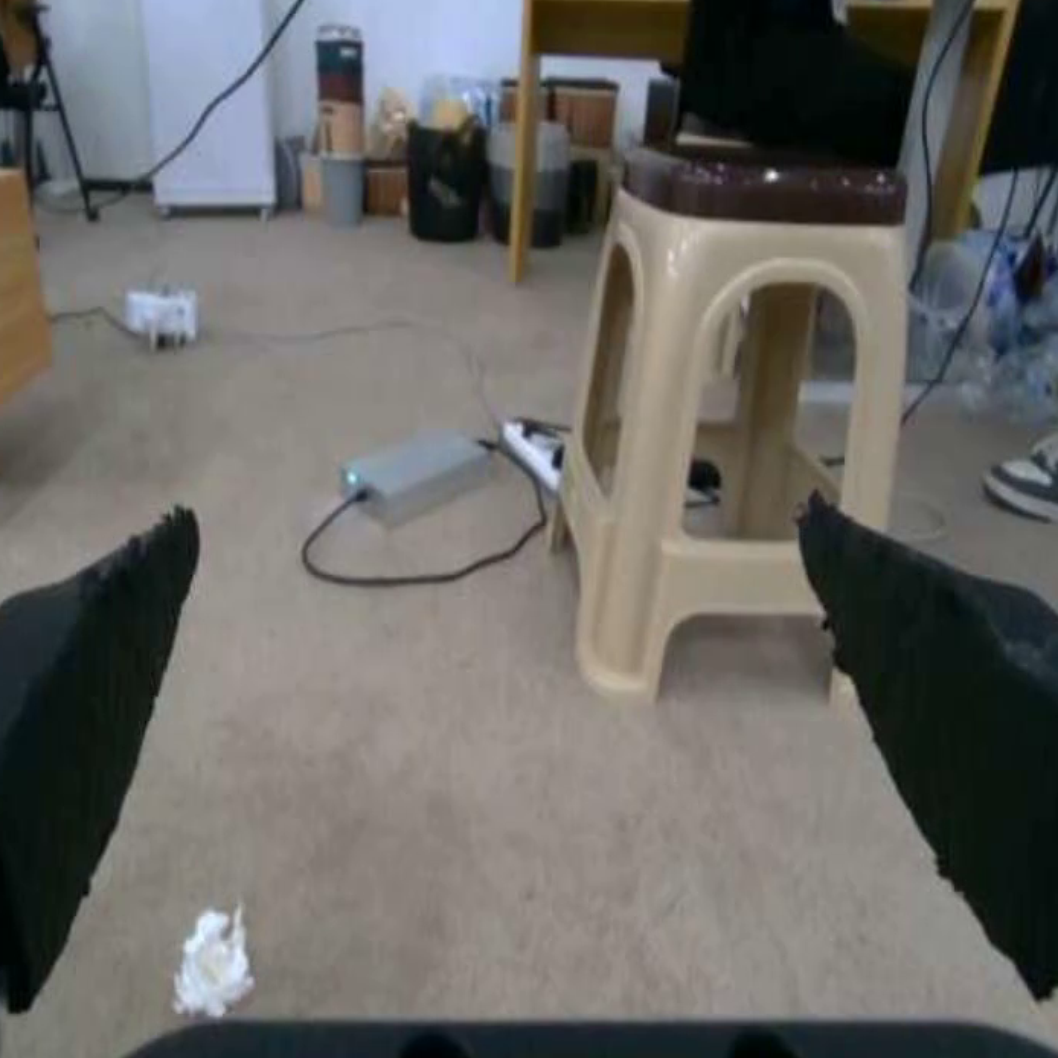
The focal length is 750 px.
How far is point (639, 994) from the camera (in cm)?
61.6
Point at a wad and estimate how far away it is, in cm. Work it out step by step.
Location: (215, 962)
Opposite edges: (180, 961), (250, 961)
Size in the image = 250 - 180 = 70 px
Physical size ≈ 5.4 cm
Depth = focal length × physical size / size in the image = 750 × 5.4 / 70 = 57.9 cm
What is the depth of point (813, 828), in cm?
75.7
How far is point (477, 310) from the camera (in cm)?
232.8
